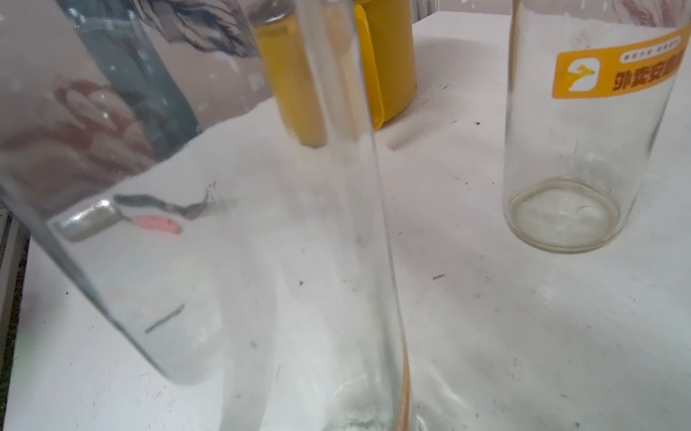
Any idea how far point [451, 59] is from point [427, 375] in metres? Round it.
Best guess: 0.43 m.
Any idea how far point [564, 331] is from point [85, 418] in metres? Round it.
Best guess: 0.30 m.
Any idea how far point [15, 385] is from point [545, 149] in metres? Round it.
Best guess: 0.39 m.
